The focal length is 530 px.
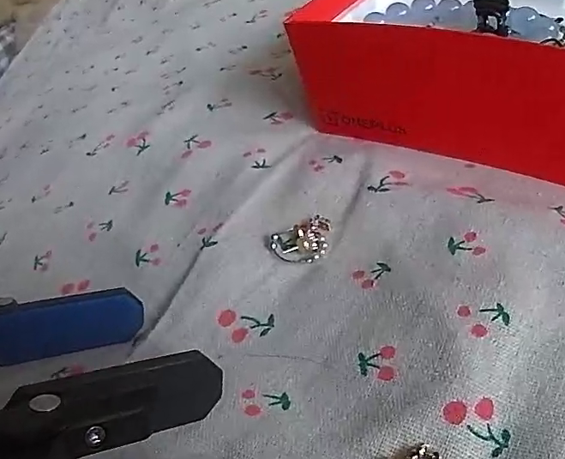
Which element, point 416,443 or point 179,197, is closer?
point 416,443

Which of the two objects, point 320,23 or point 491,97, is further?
point 320,23

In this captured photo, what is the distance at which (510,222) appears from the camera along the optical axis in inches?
6.27

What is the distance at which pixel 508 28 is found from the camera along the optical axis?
178mm

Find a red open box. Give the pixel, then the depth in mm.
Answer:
[534, 122], 164 mm

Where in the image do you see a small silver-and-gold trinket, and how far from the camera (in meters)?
(299, 240), 0.180 meters

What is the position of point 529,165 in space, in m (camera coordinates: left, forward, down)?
(-0.087, 0.176, -0.027)

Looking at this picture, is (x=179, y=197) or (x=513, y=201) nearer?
(x=513, y=201)

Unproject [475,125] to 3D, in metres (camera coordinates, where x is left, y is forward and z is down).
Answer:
(-0.068, 0.182, -0.040)

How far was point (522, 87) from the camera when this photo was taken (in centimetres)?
15.8

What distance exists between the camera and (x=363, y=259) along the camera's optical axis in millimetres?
166

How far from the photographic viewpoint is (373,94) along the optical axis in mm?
202

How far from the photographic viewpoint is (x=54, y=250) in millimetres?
217

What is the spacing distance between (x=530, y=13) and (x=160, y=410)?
198 mm

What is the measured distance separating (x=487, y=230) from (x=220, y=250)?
90mm

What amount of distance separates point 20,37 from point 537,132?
0.81m

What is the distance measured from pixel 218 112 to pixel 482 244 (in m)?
0.15

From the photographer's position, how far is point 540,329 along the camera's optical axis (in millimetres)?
128

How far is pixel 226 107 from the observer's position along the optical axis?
261 millimetres
